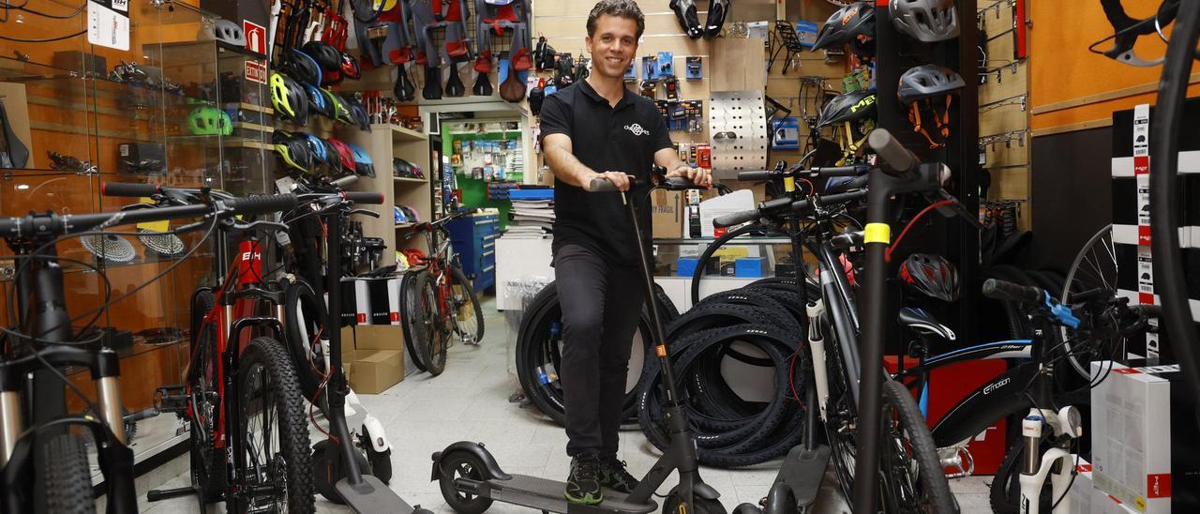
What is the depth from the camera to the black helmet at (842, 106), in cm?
397.3
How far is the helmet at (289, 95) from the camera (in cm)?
511.7
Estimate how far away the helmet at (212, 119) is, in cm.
391.2
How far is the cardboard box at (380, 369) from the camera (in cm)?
472.3
